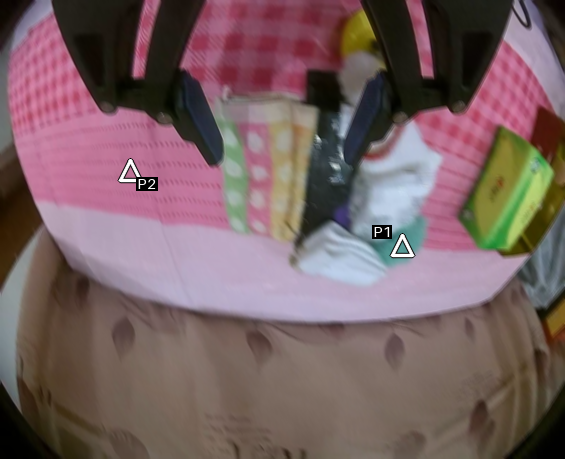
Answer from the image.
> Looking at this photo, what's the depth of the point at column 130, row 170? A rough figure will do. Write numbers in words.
eighteen centimetres
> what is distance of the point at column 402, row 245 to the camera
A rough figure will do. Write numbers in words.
nineteen centimetres
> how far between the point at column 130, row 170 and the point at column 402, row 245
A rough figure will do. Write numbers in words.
twenty-eight centimetres
